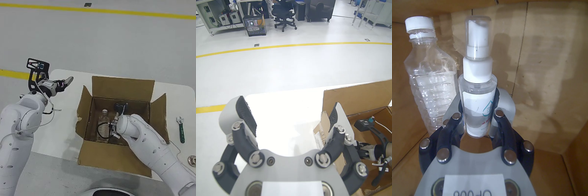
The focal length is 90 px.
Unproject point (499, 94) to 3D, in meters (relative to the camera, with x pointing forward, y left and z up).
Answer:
(0.104, -0.010, 0.004)

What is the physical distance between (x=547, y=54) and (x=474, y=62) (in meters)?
0.088

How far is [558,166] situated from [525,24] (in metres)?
0.223

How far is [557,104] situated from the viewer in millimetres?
132

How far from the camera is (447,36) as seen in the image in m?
0.114

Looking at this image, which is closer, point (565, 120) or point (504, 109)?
point (504, 109)

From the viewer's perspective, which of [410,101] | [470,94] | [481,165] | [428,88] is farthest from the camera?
[410,101]

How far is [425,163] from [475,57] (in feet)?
0.287

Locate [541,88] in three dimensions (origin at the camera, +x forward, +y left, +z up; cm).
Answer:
(12.6, -6.9, 1.2)

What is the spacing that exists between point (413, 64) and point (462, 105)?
2.92 inches

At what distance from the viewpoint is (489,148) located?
17.6 centimetres

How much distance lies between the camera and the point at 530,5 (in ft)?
0.281

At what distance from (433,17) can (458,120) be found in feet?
0.474

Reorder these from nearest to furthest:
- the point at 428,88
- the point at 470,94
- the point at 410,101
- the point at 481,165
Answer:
the point at 481,165 < the point at 470,94 < the point at 428,88 < the point at 410,101

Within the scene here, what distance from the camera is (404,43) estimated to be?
0.110 m

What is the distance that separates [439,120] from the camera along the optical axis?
0.410 ft

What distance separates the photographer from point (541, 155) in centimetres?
17.2

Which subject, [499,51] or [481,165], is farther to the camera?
[499,51]

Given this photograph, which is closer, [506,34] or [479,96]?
[479,96]

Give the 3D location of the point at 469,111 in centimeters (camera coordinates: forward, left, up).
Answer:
(9.5, 2.3, -1.5)

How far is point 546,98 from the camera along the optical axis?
0.429 ft

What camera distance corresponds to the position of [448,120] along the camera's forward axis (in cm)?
8.2

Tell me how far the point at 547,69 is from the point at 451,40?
134 mm
